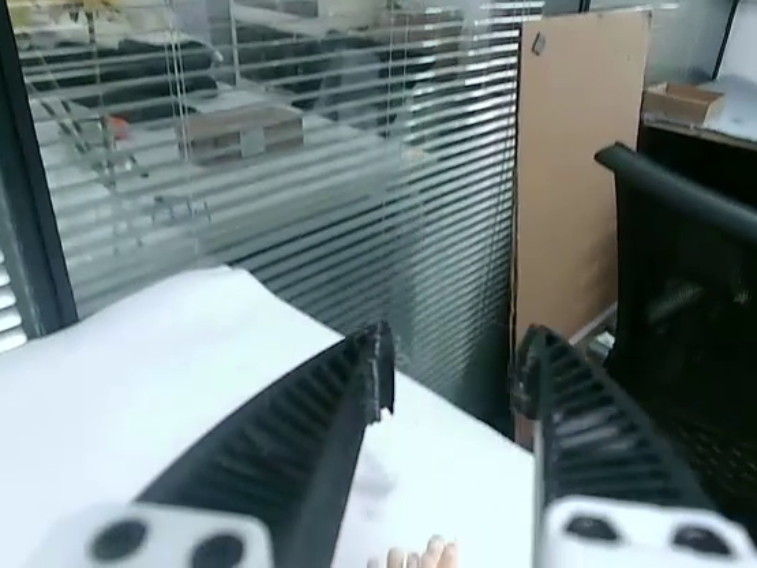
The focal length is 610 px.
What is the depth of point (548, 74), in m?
1.11
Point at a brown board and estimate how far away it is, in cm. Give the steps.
Location: (581, 62)
Endpoints: (574, 333), (586, 13)
Size in the image = sqrt((586 - 574)^2 + (333 - 13)^2) = 320 px
Actual size: about 66.5 cm
Distance from the camera = focal length * actual size / size in the image = 610 * 66.5 / 320 = 126.8 cm
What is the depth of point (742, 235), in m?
0.45
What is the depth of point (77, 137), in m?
0.58
